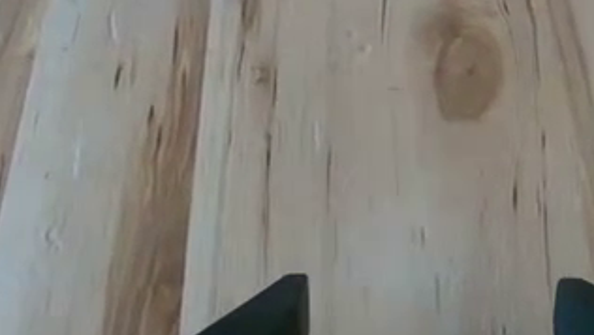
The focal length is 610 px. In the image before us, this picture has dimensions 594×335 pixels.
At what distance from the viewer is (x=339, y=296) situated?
0.128m

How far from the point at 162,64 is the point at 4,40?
0.044m

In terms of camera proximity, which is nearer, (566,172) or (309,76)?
(566,172)

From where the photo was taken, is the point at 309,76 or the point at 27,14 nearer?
the point at 309,76

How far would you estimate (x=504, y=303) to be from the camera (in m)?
0.122

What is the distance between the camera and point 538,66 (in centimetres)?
14.6

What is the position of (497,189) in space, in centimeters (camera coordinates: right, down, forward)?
(4.5, 0.5, 13.4)

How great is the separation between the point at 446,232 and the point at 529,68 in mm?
49

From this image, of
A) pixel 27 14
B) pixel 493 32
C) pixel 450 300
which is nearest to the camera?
pixel 450 300

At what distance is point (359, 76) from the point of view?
152mm

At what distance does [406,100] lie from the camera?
147 millimetres

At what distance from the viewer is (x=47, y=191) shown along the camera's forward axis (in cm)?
14.9

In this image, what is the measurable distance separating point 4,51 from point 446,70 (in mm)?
114

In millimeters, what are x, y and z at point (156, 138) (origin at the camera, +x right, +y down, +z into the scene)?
(-33, -7, 152)

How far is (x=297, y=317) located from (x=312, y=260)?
1.40 inches

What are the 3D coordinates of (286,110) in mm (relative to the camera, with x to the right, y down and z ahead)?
(-2, -14, 150)

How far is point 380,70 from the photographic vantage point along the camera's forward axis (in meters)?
0.152

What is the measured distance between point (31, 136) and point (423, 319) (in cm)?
10.4

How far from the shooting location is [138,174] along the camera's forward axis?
0.148m

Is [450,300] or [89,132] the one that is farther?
[89,132]

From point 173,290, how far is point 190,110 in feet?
0.148

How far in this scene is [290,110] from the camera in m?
0.150

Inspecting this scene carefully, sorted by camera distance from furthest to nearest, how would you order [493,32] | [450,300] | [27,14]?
[27,14] > [493,32] > [450,300]
